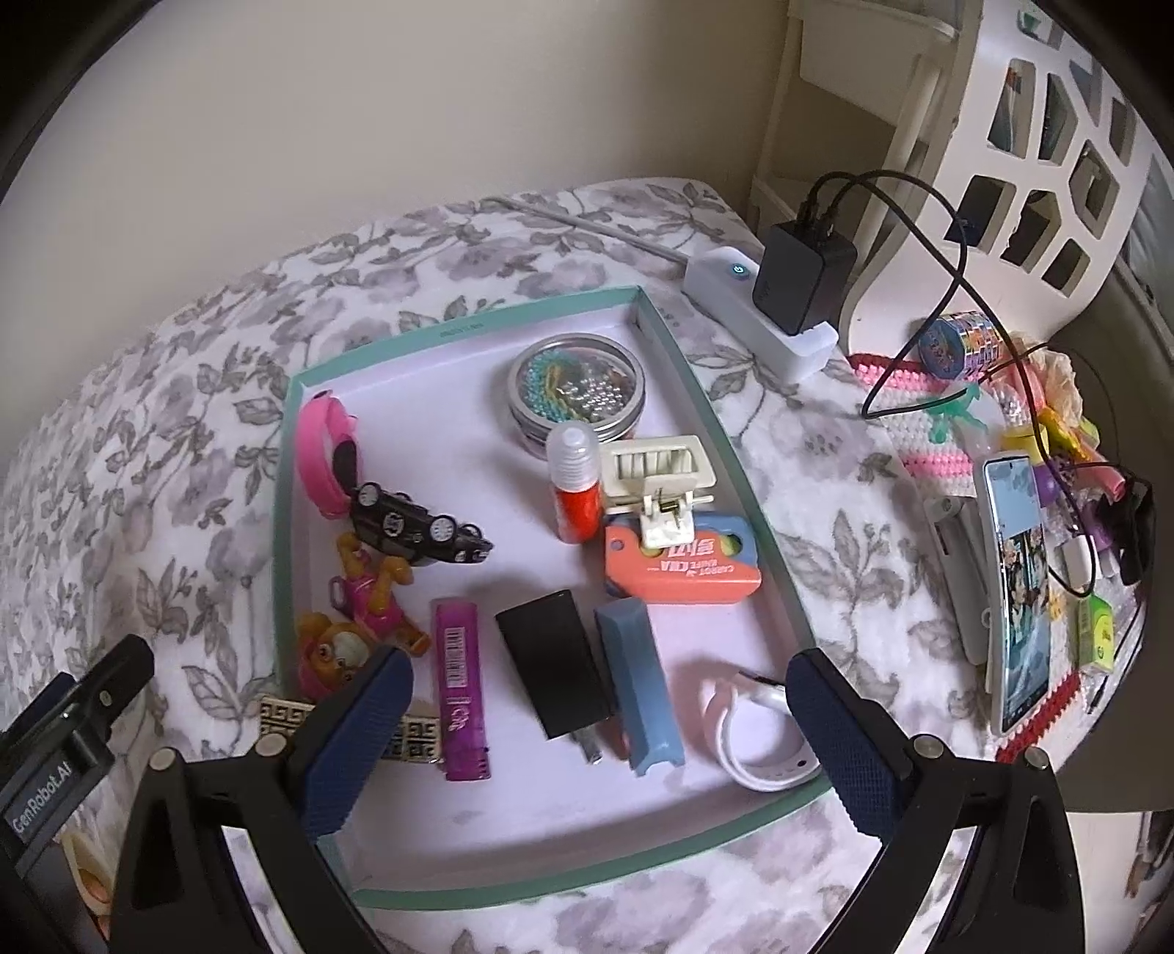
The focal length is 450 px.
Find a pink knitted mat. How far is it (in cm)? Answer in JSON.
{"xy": [932, 434], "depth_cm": 27.8}
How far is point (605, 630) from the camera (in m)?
0.16
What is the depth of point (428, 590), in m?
0.21
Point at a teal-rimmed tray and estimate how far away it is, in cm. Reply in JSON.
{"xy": [679, 368], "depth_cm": 24.1}
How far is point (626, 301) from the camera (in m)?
0.27
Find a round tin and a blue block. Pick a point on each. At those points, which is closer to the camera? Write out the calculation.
Round tin: at (577, 393), depth ≈ 22.3 cm
Blue block: at (639, 683), depth ≈ 15.2 cm
Compare the depths: 15.2 < 22.3
Closer to the camera: blue block
